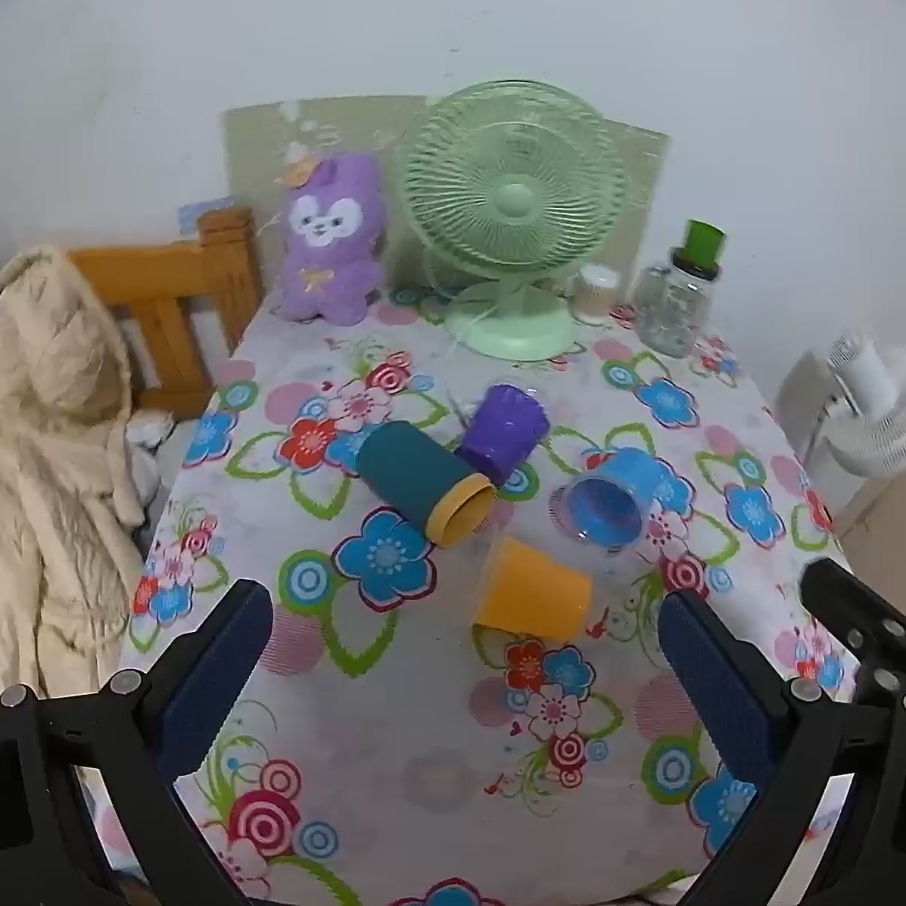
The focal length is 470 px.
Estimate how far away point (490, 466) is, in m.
0.387
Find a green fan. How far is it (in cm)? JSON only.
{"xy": [510, 172], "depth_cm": 35.3}
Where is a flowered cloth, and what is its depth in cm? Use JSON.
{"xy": [401, 754], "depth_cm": 26.1}
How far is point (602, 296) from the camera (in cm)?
59.4
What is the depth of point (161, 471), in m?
0.613
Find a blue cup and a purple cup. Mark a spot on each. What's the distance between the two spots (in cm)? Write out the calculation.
Blue cup: at (607, 504), depth ≈ 39.0 cm
Purple cup: at (510, 422), depth ≈ 39.6 cm
Offset in the image plane ≈ 11.1 cm
Depth offset = 39.6 − 39.0 = 0.6 cm
Total distance = √(offset in the image plane² + depth offset²) = √(11.1² + 0.6²) = 11.1 cm
